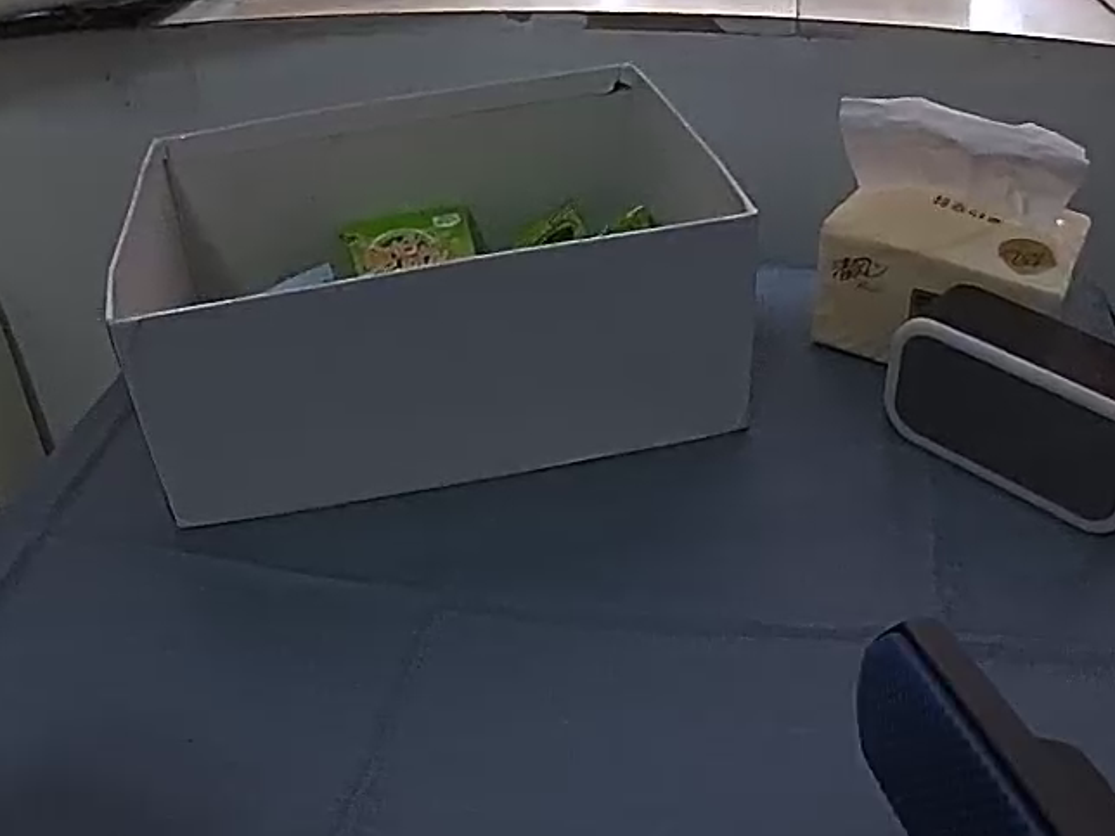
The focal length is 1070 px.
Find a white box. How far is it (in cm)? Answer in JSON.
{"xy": [511, 360], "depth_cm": 47.0}
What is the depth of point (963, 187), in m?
0.486
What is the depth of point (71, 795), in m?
0.377
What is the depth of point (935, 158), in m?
0.482
